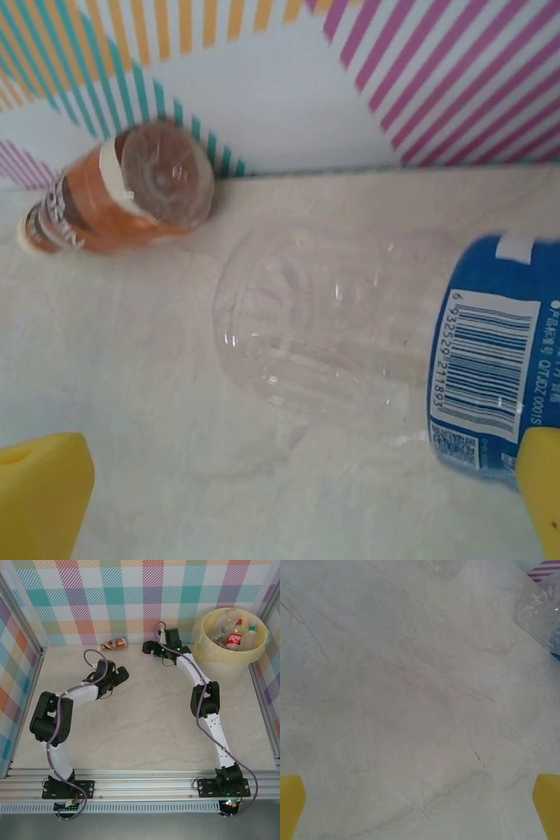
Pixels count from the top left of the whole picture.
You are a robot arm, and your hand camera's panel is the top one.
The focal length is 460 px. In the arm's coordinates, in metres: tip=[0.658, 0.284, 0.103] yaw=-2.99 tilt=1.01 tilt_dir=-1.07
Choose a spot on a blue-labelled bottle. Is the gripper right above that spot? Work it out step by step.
Blue-labelled bottle: at (335, 328)
Spot straight below the gripper: (416, 475)
Error right in the image ~ -0.027 m
Error up in the image ~ 0.057 m
Image right, in the arm's axes = (cos(yaw), sin(yaw)) = (cos(-2.99), sin(-2.99)) = (-0.989, -0.151)
Image up, in the arm's axes = (-sin(yaw), cos(yaw)) = (0.151, -0.989)
Move = error right * image right + error up * image up = -0.027 * (-0.989, -0.151) + 0.057 * (0.151, -0.989) = (0.035, -0.052) m
Goal = tip + move = (0.658, 0.284) + (0.035, -0.052) = (0.693, 0.232) m
Distance to move = sqrt(0.035**2 + (-0.052)**2) = 0.063 m
Lined up (within 0.02 m)? 0.063 >= 0.02, so no
